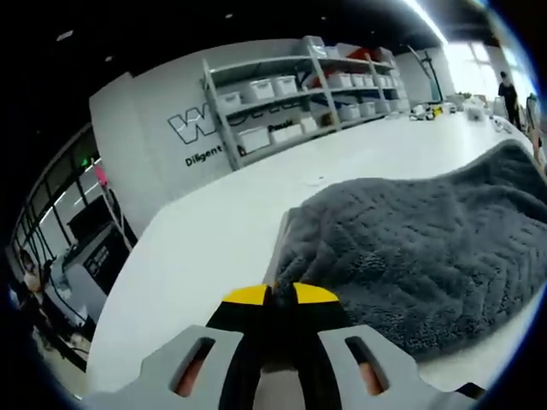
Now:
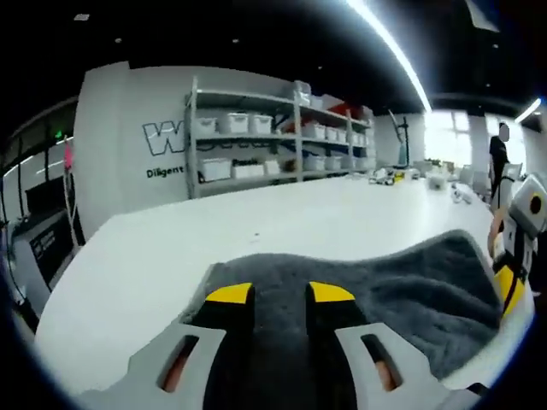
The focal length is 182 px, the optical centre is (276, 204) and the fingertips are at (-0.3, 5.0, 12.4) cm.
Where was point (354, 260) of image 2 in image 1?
[429, 177]
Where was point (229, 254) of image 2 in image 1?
[297, 201]
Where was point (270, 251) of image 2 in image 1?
[345, 180]
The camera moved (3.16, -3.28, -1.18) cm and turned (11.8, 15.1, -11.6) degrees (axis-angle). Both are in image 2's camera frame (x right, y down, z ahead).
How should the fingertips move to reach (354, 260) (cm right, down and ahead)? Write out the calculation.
In image 1: (429, 177)
Lens distortion: too large to triangulate
Depth by eye: about 26.0 cm
Right of the camera: about 12.3 cm
Down from the camera: about 8.8 cm
From the fingertips = (right, down, depth) - fingertips = (12.3, 8.8, 26.0) - (-0.3, 5.0, 12.4) = (12.6, 3.8, 13.6) cm
Is that point where the fingertips would close? no
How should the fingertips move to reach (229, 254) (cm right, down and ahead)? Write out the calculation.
In image 1: (297, 201)
Lens distortion: too large to triangulate
Depth by eye: about 30.1 cm
Right of the camera: about -8.3 cm
Down from the camera: about 8.8 cm
From the fingertips = (right, down, depth) - fingertips = (-8.3, 8.8, 30.1) - (-0.3, 5.0, 12.4) = (-8.0, 3.8, 17.7) cm
Is that point where the fingertips would close? no
